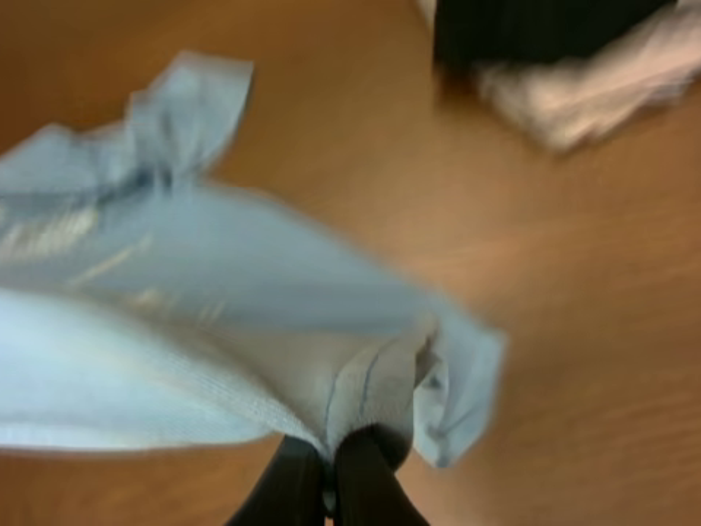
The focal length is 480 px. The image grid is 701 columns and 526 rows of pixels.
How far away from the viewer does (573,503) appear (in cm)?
41.1

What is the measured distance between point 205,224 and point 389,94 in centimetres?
23.5

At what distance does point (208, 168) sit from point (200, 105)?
0.250ft

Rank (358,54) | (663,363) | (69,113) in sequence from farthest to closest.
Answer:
(69,113)
(358,54)
(663,363)

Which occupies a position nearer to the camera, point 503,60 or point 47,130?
point 503,60

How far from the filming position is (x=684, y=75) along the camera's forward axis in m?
0.391

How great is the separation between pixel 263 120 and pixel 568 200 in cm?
32.2

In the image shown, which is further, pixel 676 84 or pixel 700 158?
pixel 700 158

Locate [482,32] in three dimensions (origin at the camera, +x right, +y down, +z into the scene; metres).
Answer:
(0.106, -0.185, 0.383)

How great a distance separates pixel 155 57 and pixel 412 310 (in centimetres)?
42.9

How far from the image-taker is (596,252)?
0.436 m

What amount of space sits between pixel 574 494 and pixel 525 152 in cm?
30.8

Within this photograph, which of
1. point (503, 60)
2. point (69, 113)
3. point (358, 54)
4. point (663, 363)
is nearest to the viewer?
point (503, 60)

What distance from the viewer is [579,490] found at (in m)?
0.411

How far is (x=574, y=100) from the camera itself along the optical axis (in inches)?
15.65

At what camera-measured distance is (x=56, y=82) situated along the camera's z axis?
0.585 m

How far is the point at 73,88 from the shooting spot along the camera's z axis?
1.894 feet

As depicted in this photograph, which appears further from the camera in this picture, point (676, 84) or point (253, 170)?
point (253, 170)

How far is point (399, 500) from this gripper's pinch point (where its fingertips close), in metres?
0.037

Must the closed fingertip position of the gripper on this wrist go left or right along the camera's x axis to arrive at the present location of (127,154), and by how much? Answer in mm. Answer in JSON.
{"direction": "left", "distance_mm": 245}

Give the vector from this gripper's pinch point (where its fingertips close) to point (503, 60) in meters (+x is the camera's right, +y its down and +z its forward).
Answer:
(0.126, -0.195, 0.286)

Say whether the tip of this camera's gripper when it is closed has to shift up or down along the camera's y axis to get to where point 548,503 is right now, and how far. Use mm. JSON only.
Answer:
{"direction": "down", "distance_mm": 172}

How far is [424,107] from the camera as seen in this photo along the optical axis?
1.593 ft

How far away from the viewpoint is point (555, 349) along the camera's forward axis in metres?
0.431

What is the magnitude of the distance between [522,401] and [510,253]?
0.438ft

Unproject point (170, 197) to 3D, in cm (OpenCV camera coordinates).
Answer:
(-19.7, -7.1, 50.7)

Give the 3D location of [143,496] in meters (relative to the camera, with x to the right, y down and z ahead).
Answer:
(-0.217, 0.244, 0.485)
